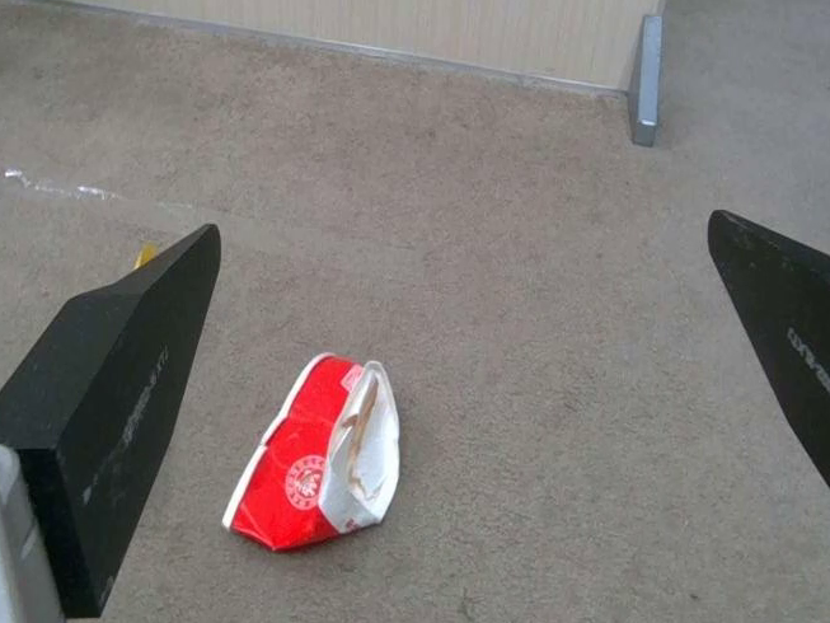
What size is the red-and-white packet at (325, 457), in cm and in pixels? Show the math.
Real span ≈ 11.1 cm
Edges: (269, 429), (394, 491)
Apparent span = √((394 − 269)² + (491 − 429)²) = 140 px
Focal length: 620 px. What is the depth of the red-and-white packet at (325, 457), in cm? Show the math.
Distance = focal length × real span ÷ apparent span = 620 × 11.1 ÷ 140 = 49.2 cm
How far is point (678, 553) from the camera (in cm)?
49.7
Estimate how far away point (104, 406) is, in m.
0.09
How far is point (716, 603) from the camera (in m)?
0.47
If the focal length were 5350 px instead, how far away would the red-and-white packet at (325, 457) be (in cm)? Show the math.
Distance = focal length × real span ÷ apparent span = 5350 × 11.1 ÷ 140 = 424.2 cm
